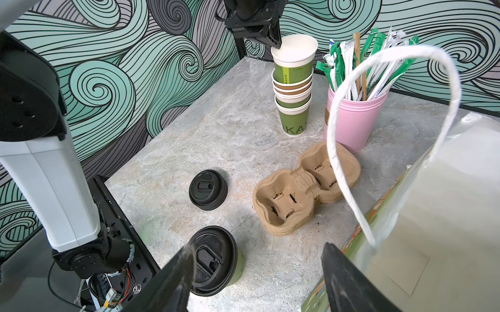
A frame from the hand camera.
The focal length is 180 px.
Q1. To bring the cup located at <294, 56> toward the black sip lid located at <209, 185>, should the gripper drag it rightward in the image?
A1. no

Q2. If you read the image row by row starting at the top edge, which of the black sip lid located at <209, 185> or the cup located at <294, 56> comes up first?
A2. the cup

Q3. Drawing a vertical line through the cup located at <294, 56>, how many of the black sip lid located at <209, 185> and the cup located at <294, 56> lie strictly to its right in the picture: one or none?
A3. none

